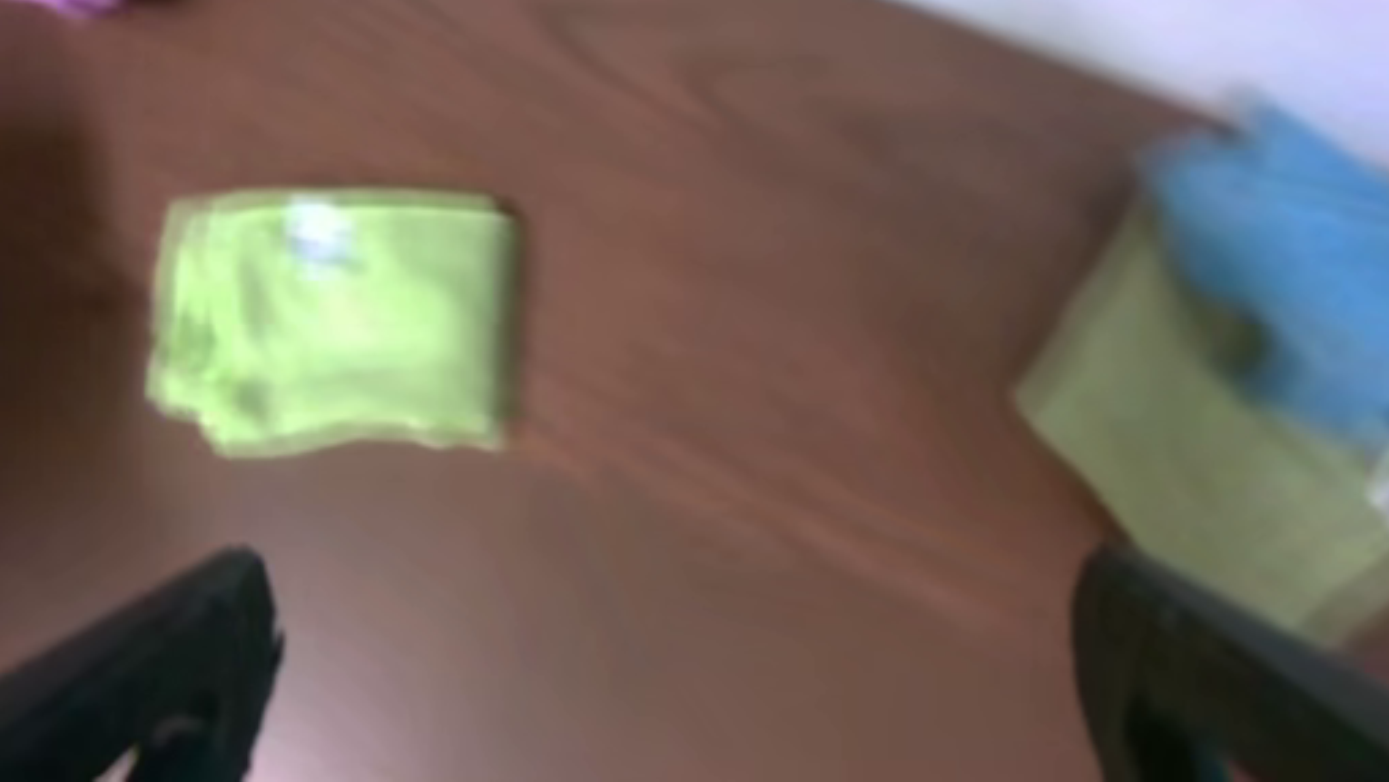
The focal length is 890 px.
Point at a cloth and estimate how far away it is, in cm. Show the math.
Position in the image: (330, 314)
Edges: (156, 324), (505, 324)
Apparent size = 505 − 156 = 349 px
Real size ≈ 17.6 cm
Distance from the camera = focal length × real size / apparent size = 890 × 17.6 / 349 = 44.9 cm
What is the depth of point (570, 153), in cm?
50.3
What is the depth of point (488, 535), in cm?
42.4
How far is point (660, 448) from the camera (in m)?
0.447
